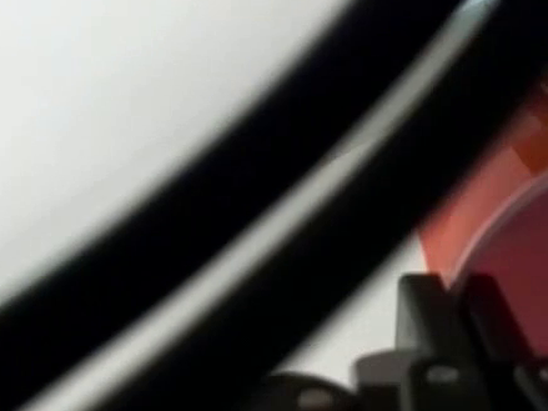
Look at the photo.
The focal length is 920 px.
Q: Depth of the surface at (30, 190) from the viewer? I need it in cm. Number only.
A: 189.3
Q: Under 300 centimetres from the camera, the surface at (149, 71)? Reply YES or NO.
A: YES
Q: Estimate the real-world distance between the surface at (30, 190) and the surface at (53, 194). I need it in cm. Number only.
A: 4.6
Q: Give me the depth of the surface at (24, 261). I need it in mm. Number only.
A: 1984
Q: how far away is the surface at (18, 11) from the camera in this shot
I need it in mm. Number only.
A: 1706
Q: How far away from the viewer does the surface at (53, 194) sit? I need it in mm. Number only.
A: 1895
